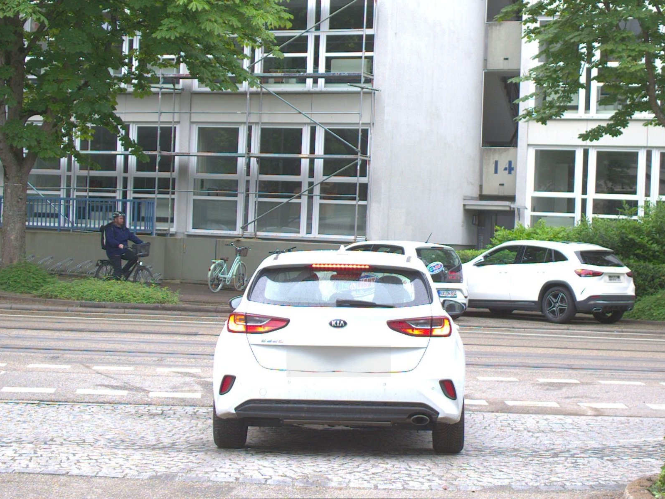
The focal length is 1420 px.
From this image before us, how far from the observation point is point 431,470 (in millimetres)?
9522

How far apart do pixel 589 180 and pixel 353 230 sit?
27.0 feet

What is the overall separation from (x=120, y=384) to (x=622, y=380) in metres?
5.81

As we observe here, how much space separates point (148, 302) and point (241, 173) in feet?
38.6

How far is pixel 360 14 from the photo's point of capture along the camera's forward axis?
41503 mm

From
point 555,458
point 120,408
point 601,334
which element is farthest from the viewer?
point 601,334

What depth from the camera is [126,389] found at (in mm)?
14238

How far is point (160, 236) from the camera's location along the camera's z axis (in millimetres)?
36229

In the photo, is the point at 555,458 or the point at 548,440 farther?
the point at 548,440

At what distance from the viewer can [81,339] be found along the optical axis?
1864 centimetres

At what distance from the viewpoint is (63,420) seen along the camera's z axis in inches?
474

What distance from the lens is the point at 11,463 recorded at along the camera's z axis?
30.0 feet

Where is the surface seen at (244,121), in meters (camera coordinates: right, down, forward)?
(-2.31, -3.31, 37.17)

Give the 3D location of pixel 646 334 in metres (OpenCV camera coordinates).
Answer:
(5.49, 1.48, 24.94)

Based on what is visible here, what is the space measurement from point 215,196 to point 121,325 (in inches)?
649

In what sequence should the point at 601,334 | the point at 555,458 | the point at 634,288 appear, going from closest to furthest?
the point at 555,458 < the point at 601,334 < the point at 634,288

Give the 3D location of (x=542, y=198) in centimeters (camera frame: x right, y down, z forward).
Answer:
(607, -145, 4116)

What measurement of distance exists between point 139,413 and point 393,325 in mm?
4000

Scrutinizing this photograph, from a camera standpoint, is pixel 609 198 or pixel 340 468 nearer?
pixel 340 468

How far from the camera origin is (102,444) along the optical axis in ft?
33.9

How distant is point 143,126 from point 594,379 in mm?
23970

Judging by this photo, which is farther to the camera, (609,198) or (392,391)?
(609,198)

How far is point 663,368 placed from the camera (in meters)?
17.9
